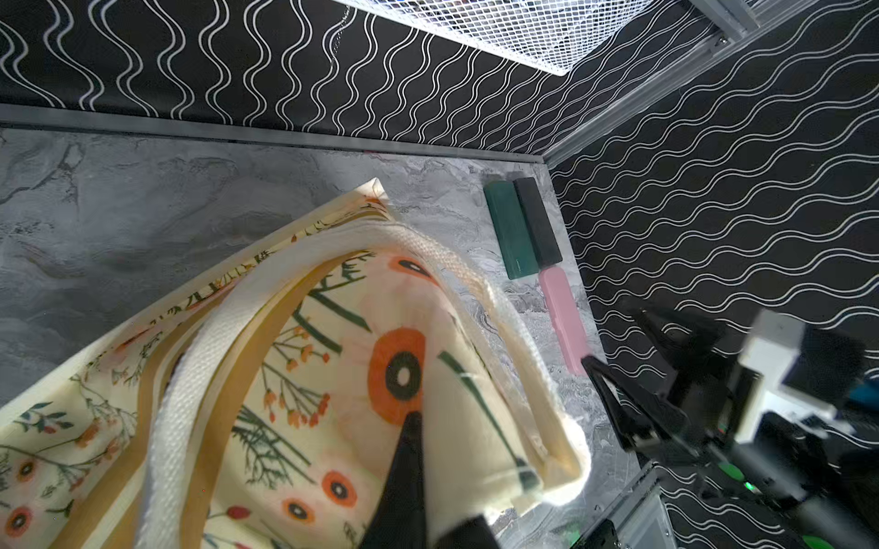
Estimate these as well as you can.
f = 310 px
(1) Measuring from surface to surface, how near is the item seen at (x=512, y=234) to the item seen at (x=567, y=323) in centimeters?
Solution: 2.5
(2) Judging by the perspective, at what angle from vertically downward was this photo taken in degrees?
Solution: 36
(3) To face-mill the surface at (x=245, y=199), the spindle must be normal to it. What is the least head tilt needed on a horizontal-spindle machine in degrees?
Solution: 90
